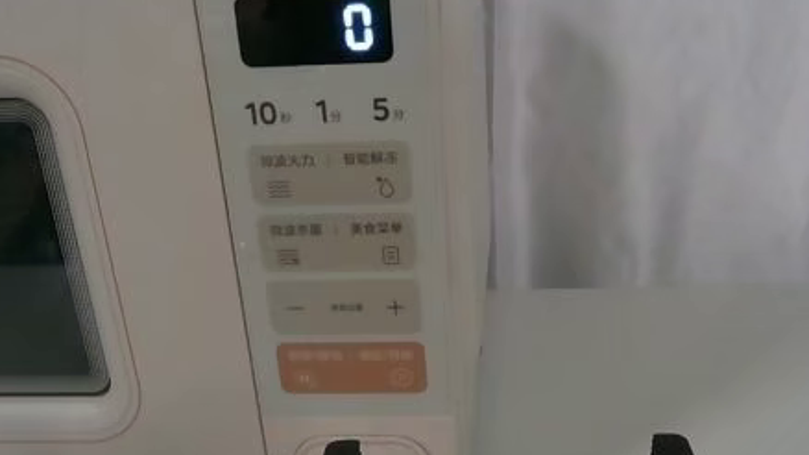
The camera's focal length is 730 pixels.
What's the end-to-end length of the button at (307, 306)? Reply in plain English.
Looks like 2.3 in.
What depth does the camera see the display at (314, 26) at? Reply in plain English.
9.6 in or so.
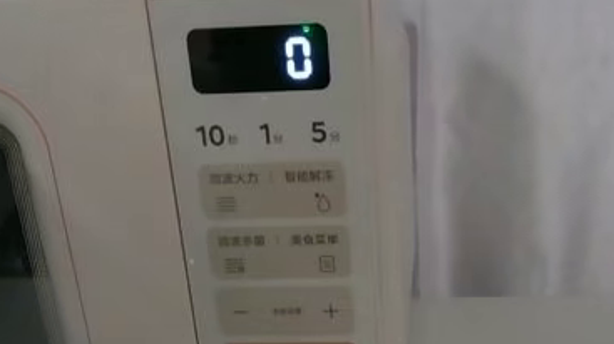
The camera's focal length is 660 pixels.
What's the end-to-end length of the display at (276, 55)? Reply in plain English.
Looks like 2.1 in.
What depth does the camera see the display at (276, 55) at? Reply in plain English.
9.6 in or so.
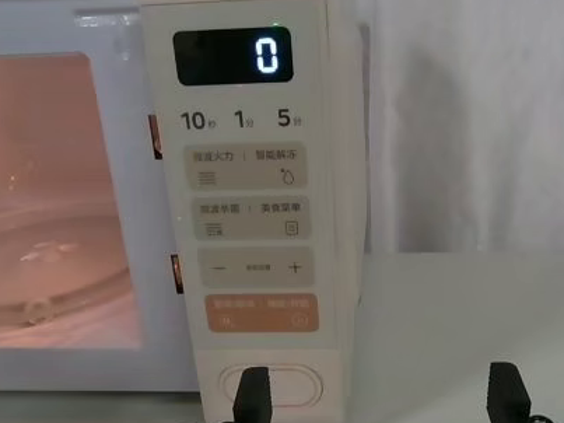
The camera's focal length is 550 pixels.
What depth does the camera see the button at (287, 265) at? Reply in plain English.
11.0 in or so.
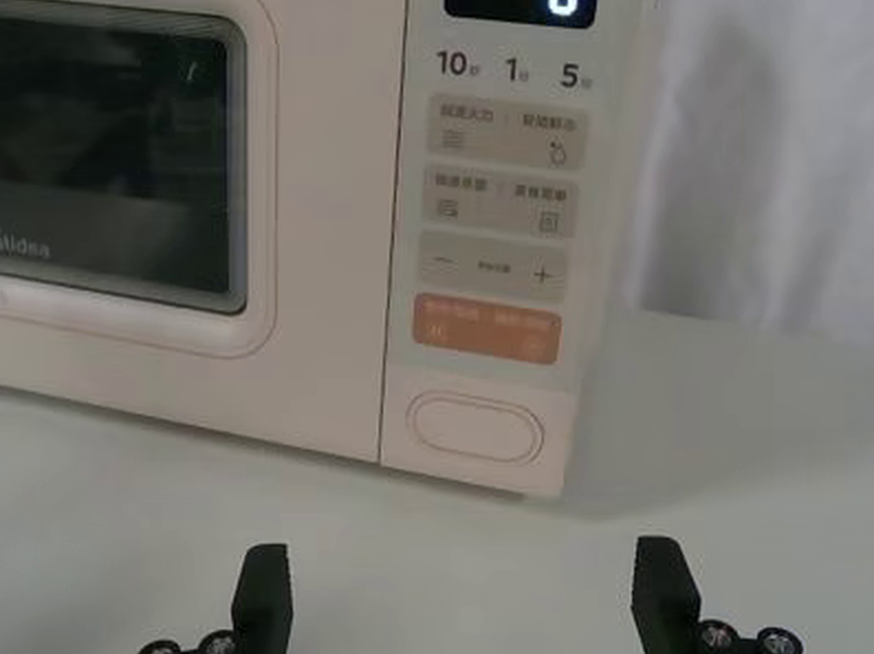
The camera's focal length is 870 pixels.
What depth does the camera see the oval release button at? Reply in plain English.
14.4 in or so.
